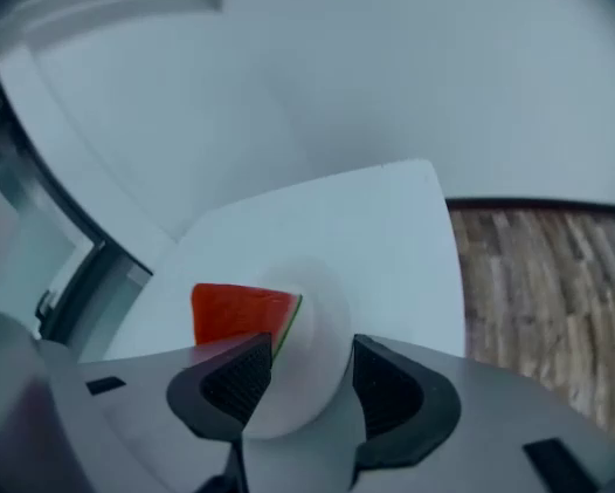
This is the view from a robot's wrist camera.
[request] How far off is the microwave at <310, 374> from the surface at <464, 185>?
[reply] not in view
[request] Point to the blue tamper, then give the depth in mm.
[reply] no blue tamper visible
